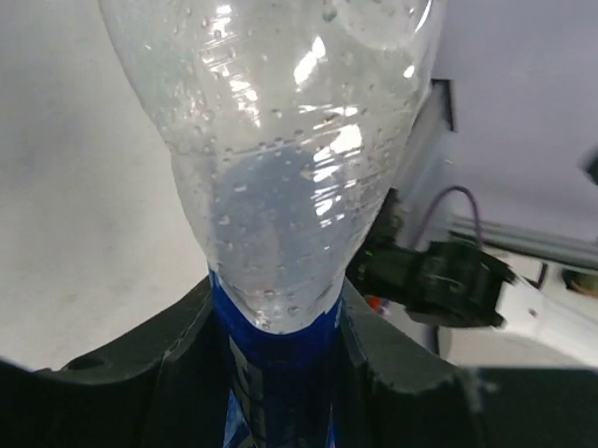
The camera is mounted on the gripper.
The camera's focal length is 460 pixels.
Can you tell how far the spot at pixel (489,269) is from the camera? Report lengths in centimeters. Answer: Approximately 44.5cm.
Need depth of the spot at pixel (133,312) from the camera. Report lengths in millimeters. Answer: Its depth is about 278mm.
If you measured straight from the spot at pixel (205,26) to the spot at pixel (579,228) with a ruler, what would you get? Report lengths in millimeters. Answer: 766mm
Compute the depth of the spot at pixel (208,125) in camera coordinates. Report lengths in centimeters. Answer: Around 12.0cm.
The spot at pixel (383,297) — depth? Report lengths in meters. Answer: Roughly 0.511m.
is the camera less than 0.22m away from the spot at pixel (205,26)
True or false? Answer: True
